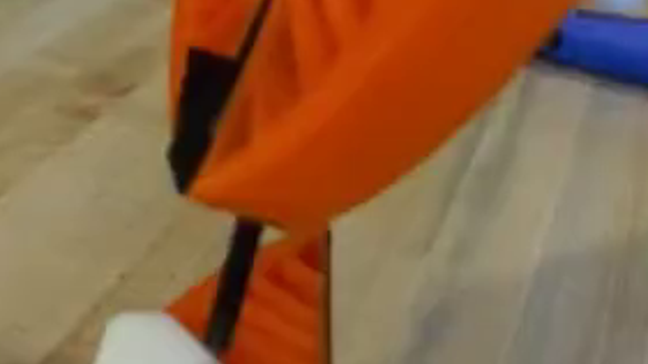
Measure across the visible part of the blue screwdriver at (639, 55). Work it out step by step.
Physical size ~ 4.7 cm
Edge pixels: (634, 83), (647, 18)
Size in pixels = sqrt((647 - 634)**2 + (83 - 18)**2) = 66 px
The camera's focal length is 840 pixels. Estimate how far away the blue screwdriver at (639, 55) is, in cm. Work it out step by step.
Depth = focal length * physical size / size in pixels = 840 * 4.7 / 66 = 59.8 cm
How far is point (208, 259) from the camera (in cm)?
43.0
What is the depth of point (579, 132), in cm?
56.1
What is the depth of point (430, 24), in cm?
9.4
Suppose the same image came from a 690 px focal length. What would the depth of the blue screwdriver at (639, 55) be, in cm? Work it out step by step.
Depth = focal length * physical size / size in pixels = 690 * 4.7 / 66 = 49.1 cm
